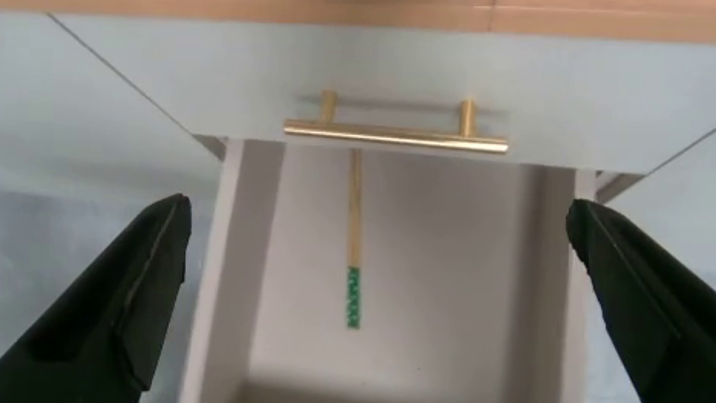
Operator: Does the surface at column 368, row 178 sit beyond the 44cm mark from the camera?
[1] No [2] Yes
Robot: [2] Yes
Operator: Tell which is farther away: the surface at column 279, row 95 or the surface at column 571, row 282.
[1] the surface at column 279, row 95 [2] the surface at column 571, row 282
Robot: [2] the surface at column 571, row 282
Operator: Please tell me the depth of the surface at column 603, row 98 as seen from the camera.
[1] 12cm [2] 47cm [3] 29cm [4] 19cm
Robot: [3] 29cm
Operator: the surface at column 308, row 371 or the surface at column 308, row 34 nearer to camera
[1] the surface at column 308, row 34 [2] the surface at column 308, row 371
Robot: [1] the surface at column 308, row 34
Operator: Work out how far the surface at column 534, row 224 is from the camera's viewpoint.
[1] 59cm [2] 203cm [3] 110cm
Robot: [1] 59cm
